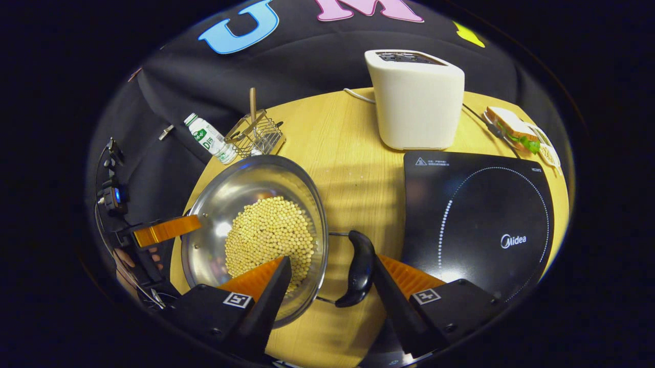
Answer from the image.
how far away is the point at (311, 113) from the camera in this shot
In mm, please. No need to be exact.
428
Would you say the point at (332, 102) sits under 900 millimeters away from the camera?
Yes
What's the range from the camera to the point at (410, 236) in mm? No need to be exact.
145
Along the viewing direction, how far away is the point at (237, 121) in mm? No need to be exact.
656
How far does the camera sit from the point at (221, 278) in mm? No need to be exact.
196
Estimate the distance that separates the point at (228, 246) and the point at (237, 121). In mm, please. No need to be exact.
695
